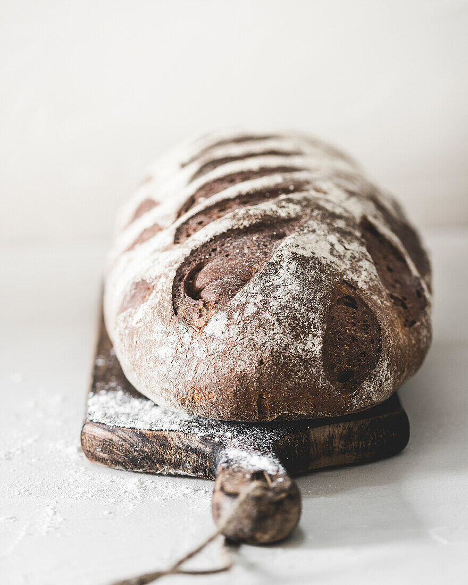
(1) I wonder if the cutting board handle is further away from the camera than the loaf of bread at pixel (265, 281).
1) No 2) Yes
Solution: 1
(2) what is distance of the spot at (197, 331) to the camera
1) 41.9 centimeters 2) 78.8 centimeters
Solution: 1
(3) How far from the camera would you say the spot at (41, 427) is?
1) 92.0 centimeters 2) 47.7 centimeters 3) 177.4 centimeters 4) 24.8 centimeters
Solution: 2
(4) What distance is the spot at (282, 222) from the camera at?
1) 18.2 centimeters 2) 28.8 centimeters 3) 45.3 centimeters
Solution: 3
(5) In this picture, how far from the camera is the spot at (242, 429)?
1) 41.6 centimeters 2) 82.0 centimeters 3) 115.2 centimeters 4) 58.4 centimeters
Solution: 1
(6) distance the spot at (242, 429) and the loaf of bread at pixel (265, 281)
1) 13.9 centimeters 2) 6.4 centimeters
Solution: 2
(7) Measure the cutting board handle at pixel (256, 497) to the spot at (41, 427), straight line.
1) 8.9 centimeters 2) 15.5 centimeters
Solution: 2
